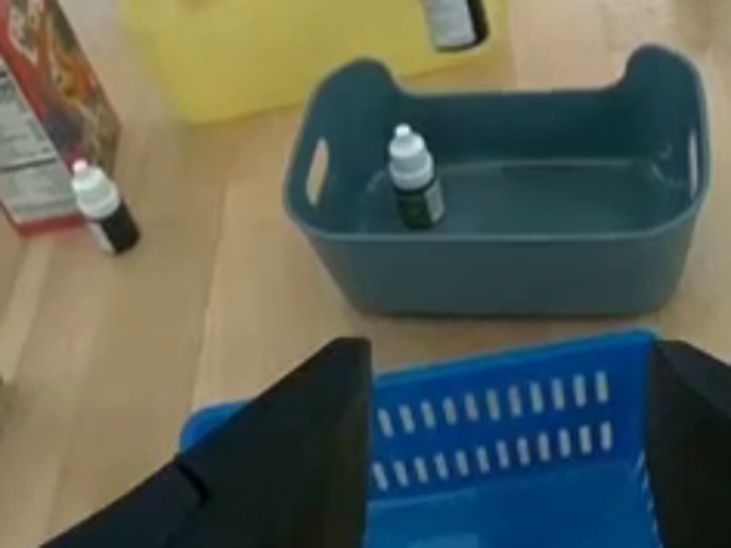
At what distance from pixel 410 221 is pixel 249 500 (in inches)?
14.14

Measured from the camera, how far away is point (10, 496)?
390mm

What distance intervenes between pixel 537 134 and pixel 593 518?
0.171m

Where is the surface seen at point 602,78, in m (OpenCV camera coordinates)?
(0.114, -0.094, 0.472)

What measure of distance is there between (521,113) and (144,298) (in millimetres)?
182

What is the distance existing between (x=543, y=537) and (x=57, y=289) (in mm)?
244

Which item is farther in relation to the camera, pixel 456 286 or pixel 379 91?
pixel 379 91

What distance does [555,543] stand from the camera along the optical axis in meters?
0.330

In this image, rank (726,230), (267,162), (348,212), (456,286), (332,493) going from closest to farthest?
(332,493) → (456,286) → (726,230) → (348,212) → (267,162)

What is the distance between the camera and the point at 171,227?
1.528 ft

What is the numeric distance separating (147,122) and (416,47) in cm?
14.5

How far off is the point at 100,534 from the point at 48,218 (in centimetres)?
42.8

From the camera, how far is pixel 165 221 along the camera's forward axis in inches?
18.49

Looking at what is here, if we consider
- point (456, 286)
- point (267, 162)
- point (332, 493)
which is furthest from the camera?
point (267, 162)

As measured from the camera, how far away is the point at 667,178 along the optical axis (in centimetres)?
41.0

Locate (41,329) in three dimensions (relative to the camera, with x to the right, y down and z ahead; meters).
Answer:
(-0.139, 0.023, 0.442)

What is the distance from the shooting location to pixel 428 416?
0.320m

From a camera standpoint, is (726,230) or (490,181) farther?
(490,181)

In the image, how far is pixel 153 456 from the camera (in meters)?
0.388

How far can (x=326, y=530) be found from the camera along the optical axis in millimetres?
81

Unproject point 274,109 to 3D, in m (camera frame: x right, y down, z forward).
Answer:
(-0.046, -0.084, 0.506)

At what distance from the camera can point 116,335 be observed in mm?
431
